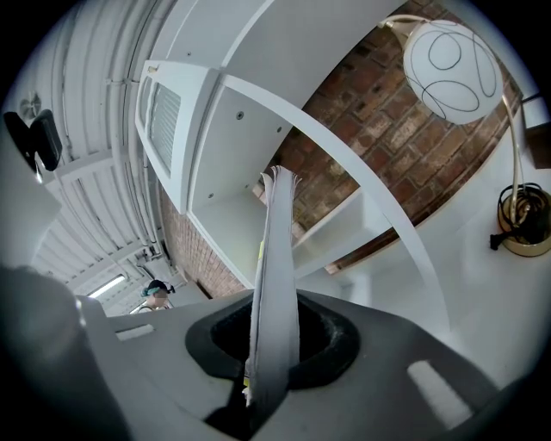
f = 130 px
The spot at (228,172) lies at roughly 10.8 in from the camera.
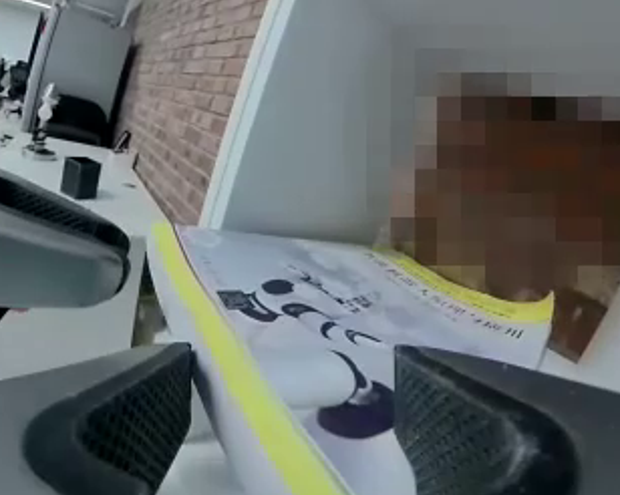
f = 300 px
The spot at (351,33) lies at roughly 8.2 in from the camera.
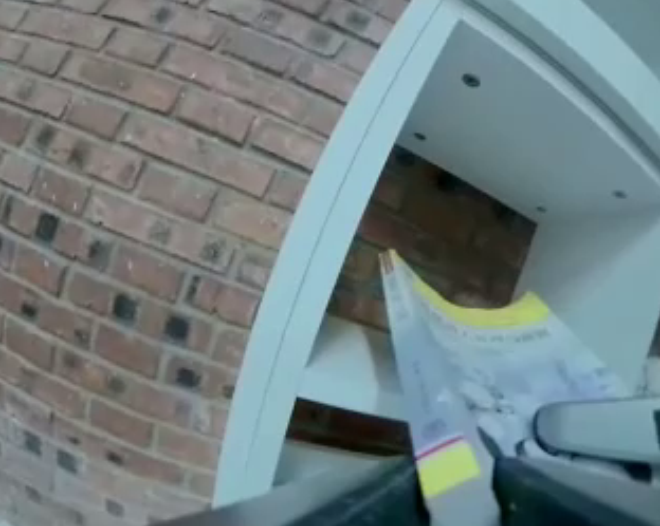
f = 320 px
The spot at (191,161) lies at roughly 18.5 in from the camera.
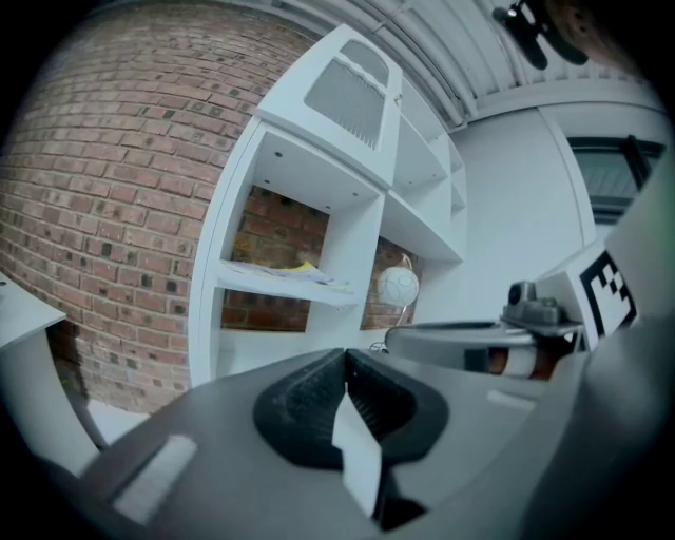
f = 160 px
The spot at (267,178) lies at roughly 13.4 in from the camera.
